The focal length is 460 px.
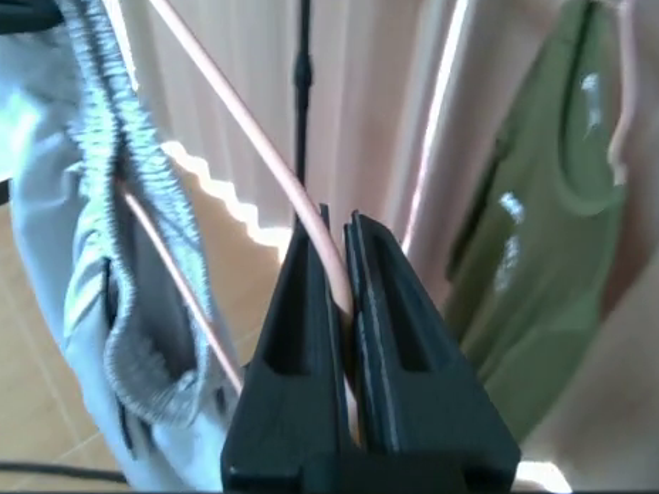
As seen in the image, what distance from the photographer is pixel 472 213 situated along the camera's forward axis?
755mm

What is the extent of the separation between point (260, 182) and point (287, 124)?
318 mm

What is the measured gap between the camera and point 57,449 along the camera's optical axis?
1096 millimetres

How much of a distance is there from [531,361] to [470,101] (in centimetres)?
42.4

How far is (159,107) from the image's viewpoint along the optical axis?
1.499 meters

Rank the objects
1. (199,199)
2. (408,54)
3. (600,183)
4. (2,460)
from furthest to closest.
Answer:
(199,199) → (2,460) → (408,54) → (600,183)

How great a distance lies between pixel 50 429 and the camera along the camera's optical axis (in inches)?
44.36

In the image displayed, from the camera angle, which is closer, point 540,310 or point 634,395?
point 540,310

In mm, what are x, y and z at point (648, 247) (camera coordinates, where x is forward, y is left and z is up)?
(632, -422, -1)

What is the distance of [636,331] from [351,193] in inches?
21.94

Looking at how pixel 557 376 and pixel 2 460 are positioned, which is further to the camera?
pixel 2 460

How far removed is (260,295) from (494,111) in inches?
35.21

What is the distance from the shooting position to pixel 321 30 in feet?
2.799

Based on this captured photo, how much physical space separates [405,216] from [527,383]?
0.536 meters

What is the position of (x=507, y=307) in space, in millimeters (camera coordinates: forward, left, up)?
(455, -171, -58)

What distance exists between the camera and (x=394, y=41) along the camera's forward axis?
0.689 meters

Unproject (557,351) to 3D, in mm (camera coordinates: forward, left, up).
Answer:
(368, -177, -81)

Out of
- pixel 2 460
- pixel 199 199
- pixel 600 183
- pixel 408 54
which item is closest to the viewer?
pixel 600 183

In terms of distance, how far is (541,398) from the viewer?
0.411 metres

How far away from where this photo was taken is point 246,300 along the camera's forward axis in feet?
4.470

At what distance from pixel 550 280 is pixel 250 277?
43.55 inches

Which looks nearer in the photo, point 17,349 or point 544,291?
point 544,291

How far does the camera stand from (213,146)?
1.398 meters
